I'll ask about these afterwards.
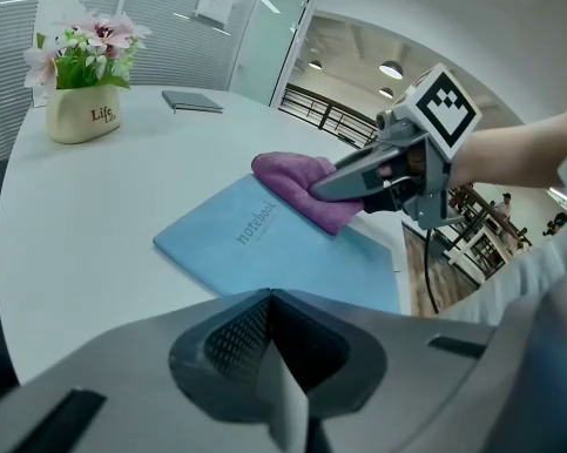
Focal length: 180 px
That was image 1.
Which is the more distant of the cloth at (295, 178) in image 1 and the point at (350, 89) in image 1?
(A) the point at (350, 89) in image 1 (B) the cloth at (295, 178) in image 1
A

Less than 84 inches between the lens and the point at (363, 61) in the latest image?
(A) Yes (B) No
B

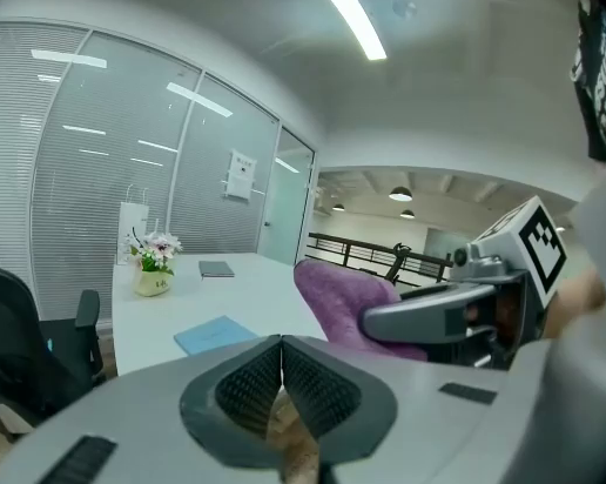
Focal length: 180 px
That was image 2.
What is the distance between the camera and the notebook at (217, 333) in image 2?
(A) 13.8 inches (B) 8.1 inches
A

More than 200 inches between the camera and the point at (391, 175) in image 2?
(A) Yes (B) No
B

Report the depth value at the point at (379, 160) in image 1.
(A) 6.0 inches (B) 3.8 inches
A

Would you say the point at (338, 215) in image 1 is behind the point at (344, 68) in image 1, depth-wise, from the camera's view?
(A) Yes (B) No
B

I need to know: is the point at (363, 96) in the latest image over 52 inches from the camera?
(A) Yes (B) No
A

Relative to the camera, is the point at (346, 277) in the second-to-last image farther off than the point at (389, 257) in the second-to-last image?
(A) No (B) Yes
A

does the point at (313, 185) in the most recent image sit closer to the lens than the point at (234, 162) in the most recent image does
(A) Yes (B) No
B

